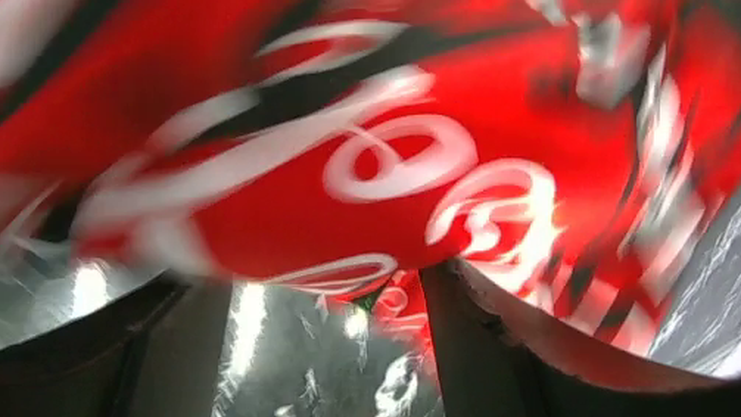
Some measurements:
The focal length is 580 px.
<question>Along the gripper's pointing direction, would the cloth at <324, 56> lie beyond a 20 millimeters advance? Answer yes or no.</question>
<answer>no</answer>
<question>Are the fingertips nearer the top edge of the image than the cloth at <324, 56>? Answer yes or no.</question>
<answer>no</answer>
